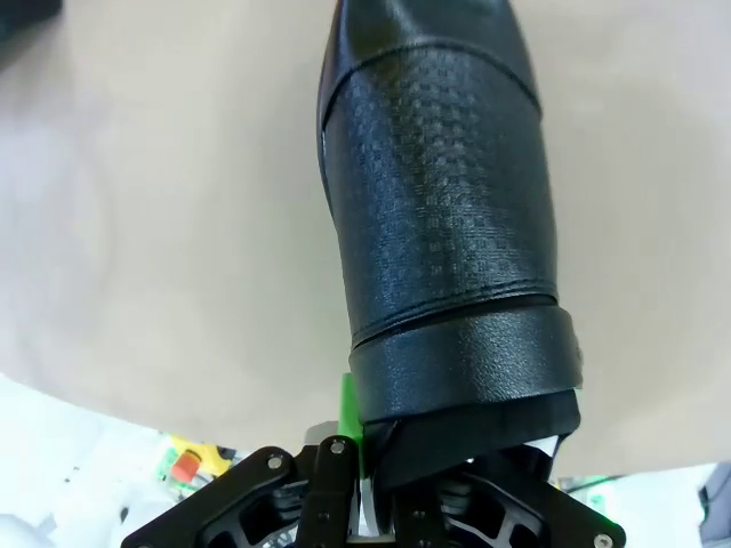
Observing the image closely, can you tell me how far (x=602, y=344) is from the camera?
0.233 m

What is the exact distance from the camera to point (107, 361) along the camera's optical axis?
0.363 metres

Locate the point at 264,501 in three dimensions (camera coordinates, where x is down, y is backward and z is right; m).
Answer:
(0.053, -0.088, -0.024)

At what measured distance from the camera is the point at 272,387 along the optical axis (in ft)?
1.036

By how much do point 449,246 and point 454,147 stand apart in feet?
0.089

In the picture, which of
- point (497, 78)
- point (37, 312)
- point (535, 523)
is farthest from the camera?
point (37, 312)

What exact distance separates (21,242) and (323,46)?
369 millimetres

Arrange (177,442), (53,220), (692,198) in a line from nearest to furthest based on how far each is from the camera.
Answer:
(692,198) → (53,220) → (177,442)

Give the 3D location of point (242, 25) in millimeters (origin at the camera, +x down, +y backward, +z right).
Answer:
(-142, -193, -68)

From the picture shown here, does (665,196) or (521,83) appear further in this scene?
(665,196)

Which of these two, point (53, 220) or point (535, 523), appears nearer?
point (535, 523)

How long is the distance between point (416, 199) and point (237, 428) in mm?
324

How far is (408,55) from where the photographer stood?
0.107 m

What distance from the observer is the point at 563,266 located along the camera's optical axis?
21.8cm

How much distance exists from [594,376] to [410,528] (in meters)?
0.222

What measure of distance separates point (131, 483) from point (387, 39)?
686 millimetres

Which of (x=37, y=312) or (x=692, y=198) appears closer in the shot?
(x=692, y=198)

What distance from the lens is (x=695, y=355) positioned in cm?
21.9

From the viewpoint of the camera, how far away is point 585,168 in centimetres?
19.0

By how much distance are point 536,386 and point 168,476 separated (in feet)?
2.292

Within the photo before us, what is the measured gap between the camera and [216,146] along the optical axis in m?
0.231

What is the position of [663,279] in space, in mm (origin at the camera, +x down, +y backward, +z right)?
(-2, -204, 178)

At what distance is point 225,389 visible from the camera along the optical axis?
332mm
